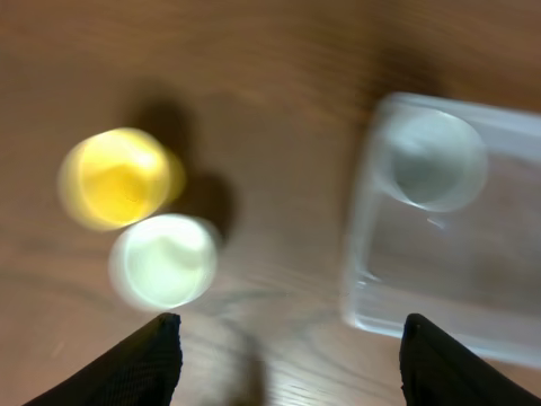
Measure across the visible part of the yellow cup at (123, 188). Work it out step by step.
Real size ≈ 7.7 cm
Endpoints: (100, 134), (137, 220)
Size in the image = √((137 − 100)² + (220 − 134)²) = 94 px
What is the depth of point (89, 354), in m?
0.391
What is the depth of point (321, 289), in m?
0.385
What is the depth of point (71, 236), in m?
0.383
